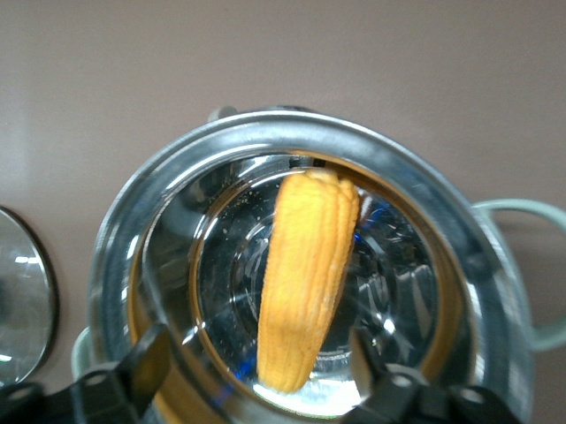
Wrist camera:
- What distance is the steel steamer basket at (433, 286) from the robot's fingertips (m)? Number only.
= 0.148
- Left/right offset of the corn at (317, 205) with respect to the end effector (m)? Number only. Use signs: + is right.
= 0.029
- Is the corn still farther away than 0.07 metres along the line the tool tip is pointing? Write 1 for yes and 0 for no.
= 0
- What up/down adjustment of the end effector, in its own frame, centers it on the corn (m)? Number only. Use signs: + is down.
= -0.060
